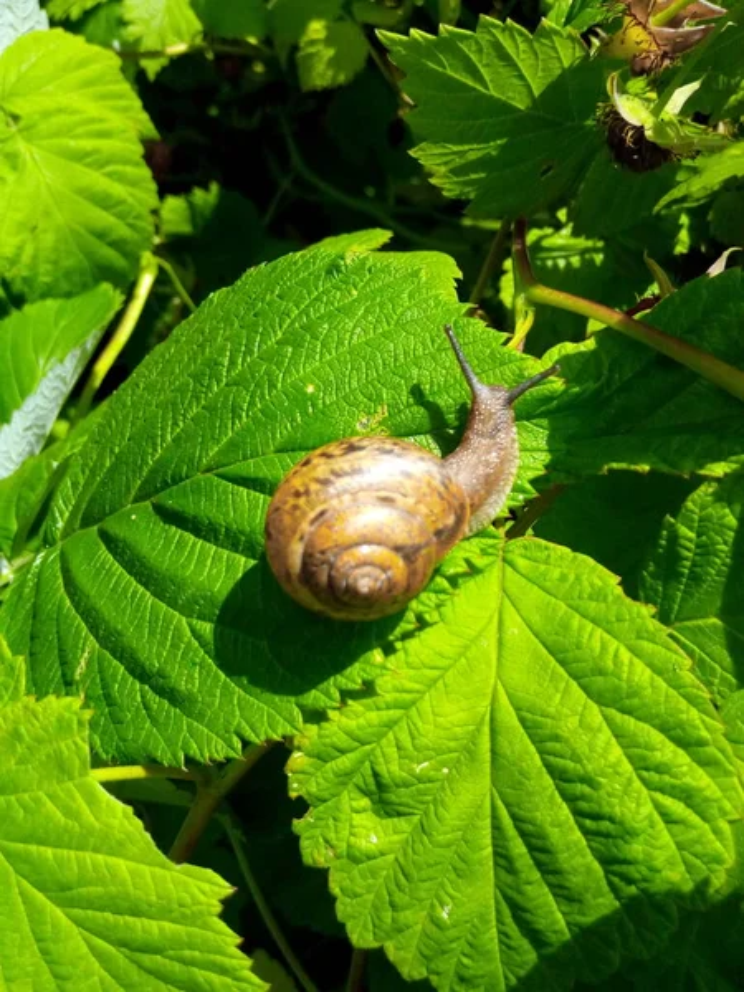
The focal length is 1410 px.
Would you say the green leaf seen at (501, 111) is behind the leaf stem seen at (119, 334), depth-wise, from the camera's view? no
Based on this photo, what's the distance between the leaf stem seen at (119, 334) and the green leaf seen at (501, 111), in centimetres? 6.6 cm
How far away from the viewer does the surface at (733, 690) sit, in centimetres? 14.4 cm
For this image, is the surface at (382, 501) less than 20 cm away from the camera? yes
